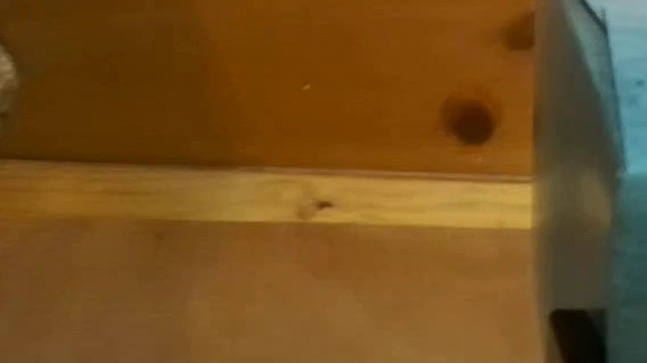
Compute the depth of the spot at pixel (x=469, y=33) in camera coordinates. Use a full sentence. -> Measured from the camera, the spot at pixel (x=469, y=33) is 37.7 centimeters away.
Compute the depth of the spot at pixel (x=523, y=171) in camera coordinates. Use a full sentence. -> Measured from the camera, the spot at pixel (x=523, y=171) is 41.1 centimeters away.
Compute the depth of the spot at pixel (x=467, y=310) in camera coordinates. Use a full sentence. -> Measured from the camera, the spot at pixel (x=467, y=310) is 35.2 centimeters away.
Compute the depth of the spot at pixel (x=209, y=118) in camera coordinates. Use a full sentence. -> Measured from the camera, the spot at pixel (x=209, y=118) is 39.8 centimeters away.
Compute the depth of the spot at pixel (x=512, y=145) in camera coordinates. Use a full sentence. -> Measured from the camera, the spot at pixel (x=512, y=145) is 40.5 centimeters away.
